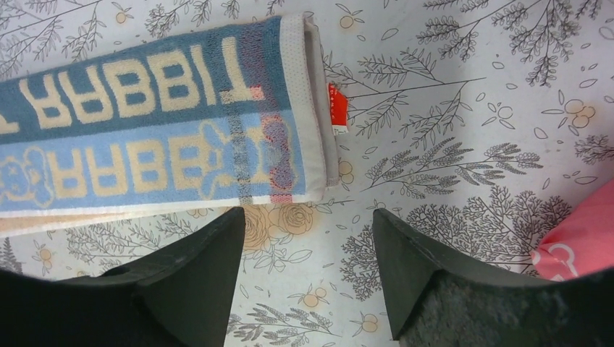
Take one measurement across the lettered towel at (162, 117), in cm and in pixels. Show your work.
Actual span ~ 12.7 cm
Edge pixels: (157, 41), (170, 209)
Span in the image = sqrt((170 - 157)**2 + (209 - 41)**2) = 169 px
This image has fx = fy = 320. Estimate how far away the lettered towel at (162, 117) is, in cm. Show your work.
Depth = focal length * actual span / span in the image = 320 * 12.7 / 169 = 24.0 cm
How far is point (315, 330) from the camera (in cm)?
24.5
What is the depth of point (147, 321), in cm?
6.3
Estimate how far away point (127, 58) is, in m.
0.230
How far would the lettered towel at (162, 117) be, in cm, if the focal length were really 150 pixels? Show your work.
Depth = focal length * actual span / span in the image = 150 * 12.7 / 169 = 11.3 cm
